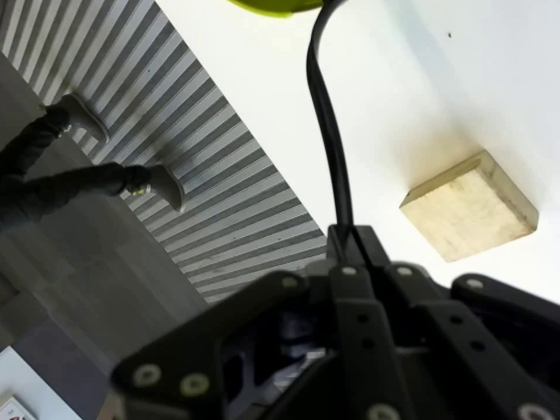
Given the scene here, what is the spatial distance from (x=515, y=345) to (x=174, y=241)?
2.289 meters

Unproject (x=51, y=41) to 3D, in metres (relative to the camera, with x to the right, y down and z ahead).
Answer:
(-0.972, -0.720, 1.817)

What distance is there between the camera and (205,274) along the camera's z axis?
7.681 feet

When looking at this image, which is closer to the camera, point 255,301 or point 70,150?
point 255,301

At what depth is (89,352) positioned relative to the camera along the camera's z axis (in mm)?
4391

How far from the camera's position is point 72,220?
284.1 cm

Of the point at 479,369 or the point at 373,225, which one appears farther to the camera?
the point at 373,225

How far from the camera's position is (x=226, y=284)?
2295mm

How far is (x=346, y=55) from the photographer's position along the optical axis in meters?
0.339

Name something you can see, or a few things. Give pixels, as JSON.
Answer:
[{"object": "black handle", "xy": [329, 117]}, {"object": "bowl", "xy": [276, 6]}]

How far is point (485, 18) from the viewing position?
27.5 cm

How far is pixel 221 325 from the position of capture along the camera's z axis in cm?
10.1

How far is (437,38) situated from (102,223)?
260.6cm

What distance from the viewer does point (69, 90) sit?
6.446ft

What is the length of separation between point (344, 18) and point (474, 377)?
0.300 m

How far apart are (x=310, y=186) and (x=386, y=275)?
1.037 ft

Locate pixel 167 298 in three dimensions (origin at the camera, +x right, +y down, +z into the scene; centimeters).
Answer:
(-72.3, 56.9, 275.0)

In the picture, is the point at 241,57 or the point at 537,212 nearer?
the point at 537,212
